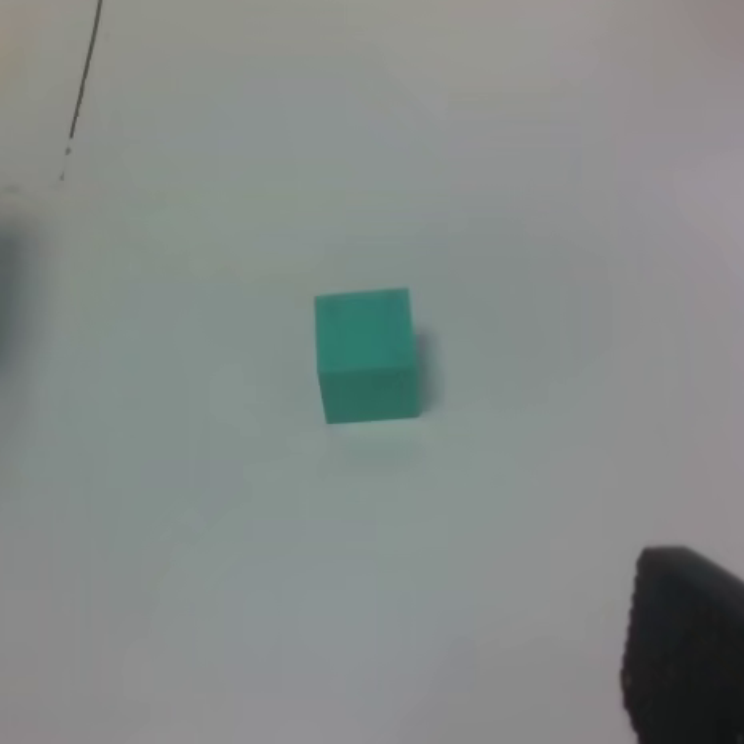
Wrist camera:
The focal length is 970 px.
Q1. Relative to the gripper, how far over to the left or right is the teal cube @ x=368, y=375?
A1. 5.4 centimeters to the right

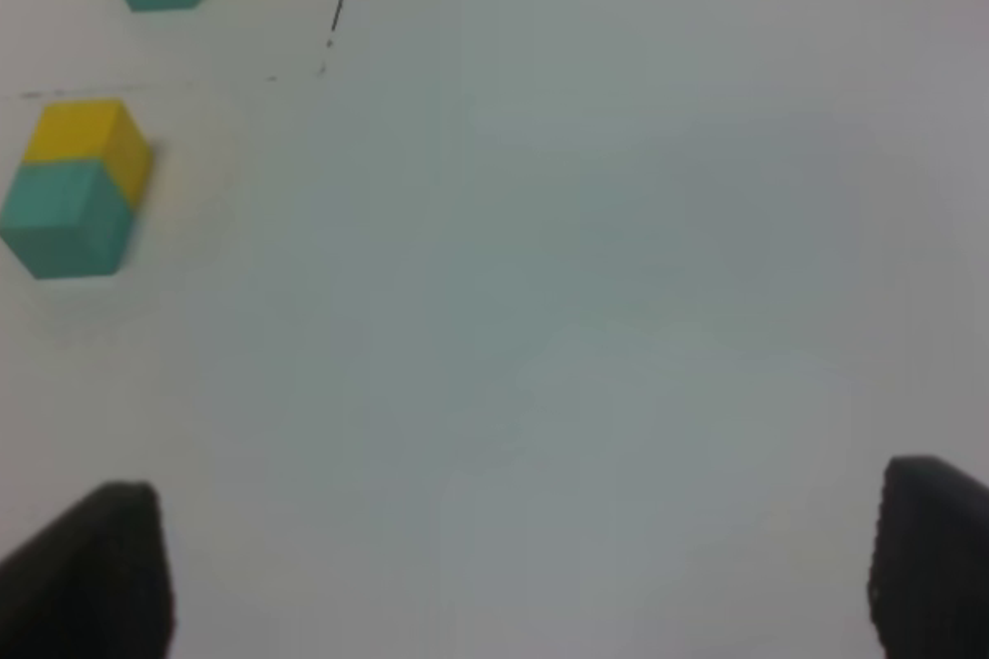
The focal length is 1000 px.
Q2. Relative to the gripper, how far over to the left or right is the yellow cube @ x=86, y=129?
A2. 17.6 centimeters to the left

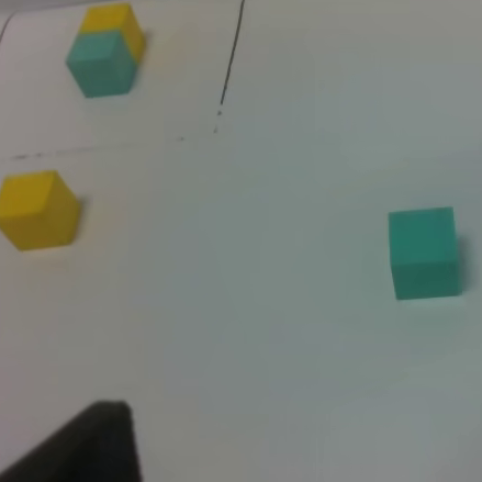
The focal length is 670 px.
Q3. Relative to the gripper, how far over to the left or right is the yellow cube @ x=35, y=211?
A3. 20.1 centimeters to the left

